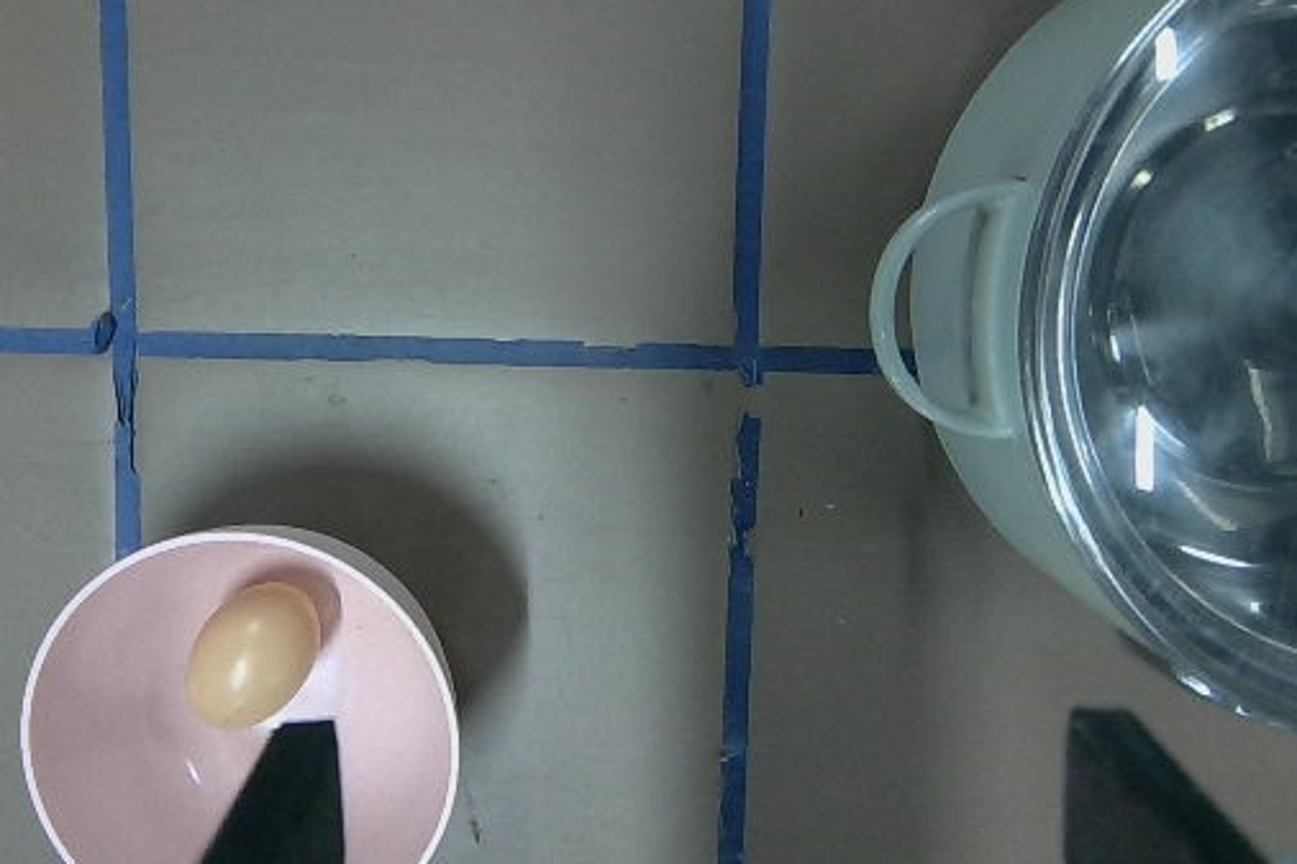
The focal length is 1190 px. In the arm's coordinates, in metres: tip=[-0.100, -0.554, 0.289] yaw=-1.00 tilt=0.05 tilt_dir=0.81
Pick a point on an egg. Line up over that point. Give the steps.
Egg: pixel (255, 649)
Going straight down, the gripper lands at: (649, 418)
Offset right in the picture ≈ -0.145 m
Offset up in the picture ≈ -0.076 m
Picture right, in the arm's axes = (cos(yaw), sin(yaw)) = (cos(-1.00), sin(-1.00)) = (0.540, -0.841)
Picture up, in the arm's axes = (-sin(yaw), cos(yaw)) = (0.841, 0.540)
Move = offset right × picture right + offset up × picture up = -0.145 × (0.540, -0.841) + (-0.076) × (0.841, 0.540) = (-0.142, 0.081) m
Target = tip + move = (-0.100, -0.554) + (-0.142, 0.081) = (-0.242, -0.473) m
Length of the move = √((-0.142)² + 0.081²) = 0.163 m
Lined up before the move (within 0.02 m)? 0.163 ≥ 0.02, so no
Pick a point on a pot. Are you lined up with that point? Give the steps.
Pot: pixel (1154, 249)
Going straight down, the gripper lands at: (649, 418)
Offset right in the picture ≈ 0.171 m
Offset up in the picture ≈ 0.061 m
Picture right, in the arm's axes = (cos(yaw), sin(yaw)) = (cos(-1.00), sin(-1.00)) = (0.540, -0.841)
Picture up, in the arm's axes = (-sin(yaw), cos(yaw)) = (0.841, 0.540)
Move = offset right × picture right + offset up × picture up = 0.171 × (0.540, -0.841) + 0.061 × (0.841, 0.540) = (0.144, -0.111) m
Target = tip + move = (-0.100, -0.554) + (0.144, -0.111) = (0.044, -0.665) m
Length of the move = √(0.144² + (-0.111)²) = 0.182 m
Lined up (within 0.02 m)? 0.182 ≥ 0.02, so no
